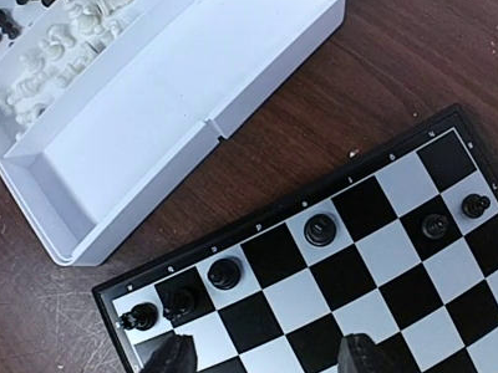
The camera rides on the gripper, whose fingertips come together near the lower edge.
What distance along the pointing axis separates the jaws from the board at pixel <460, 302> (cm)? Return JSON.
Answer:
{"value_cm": 10.3}
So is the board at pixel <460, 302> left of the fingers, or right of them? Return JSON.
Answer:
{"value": "right"}
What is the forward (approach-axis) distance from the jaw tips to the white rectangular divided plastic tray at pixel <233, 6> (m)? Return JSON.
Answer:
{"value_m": 0.275}
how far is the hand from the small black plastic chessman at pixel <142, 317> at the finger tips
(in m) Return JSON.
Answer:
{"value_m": 0.179}
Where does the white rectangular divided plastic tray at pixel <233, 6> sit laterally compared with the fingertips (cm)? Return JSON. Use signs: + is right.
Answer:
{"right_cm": -2.4}
